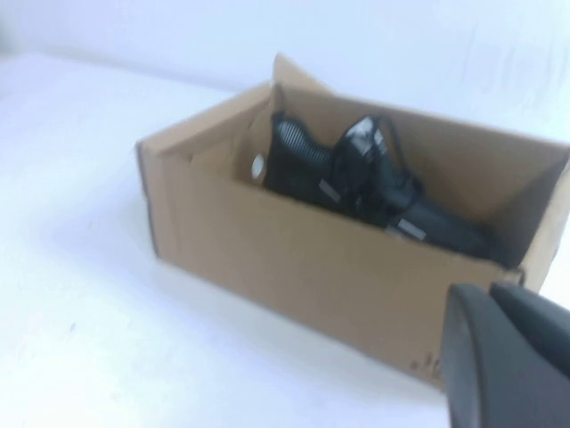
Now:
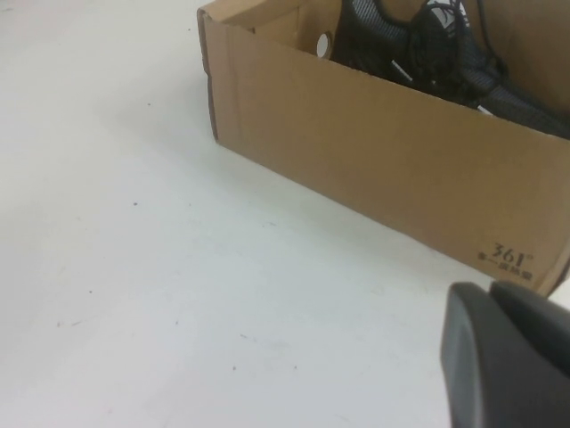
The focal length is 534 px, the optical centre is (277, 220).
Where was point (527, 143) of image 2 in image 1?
[439, 262]
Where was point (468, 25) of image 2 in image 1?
[383, 152]
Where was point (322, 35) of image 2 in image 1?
[258, 155]
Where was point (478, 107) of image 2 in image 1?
[400, 222]
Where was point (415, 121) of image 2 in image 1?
[340, 242]
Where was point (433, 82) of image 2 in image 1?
[358, 200]
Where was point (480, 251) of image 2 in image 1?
[412, 359]
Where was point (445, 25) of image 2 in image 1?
[364, 152]
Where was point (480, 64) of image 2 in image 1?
[397, 184]
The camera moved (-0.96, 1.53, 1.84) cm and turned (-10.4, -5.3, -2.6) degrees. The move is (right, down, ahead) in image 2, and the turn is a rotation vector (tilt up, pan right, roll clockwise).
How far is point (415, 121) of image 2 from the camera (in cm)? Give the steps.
In image 1: (340, 242)
Lens distortion: small
With the camera's turn undone = (340, 242) rotated by (10.4, 5.3, 2.6) degrees = (393, 148)
Parallax in y = 148 - 121 = 27 px
Pixels from centre = 148 - 220 = -72 px
Depth = (focal length * move down - pixels from centre * move ahead) / parallax = (534 * 1.53 - (-72) * 1.84) / 27 = (817.02 - (-132.48)) / 27 = 949.5 / 27 = 35.2 cm
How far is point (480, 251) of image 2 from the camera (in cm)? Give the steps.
In image 1: (412, 359)
Lens distortion: small
With the camera's turn undone = (412, 359) rotated by (10.4, 5.3, 2.6) degrees = (457, 268)
Parallax in x = 457 - 480 = -23 px
Pixels from centre = 457 - 277 = 180 px
Depth = (focal length * move right - pixels from centre * move ahead) / parallax = (534 * (-0.96) - 180 * 1.84) / (-23) = (-512.64 - 331.2) / (-23) = -843.84 / (-23) = 36.7 cm
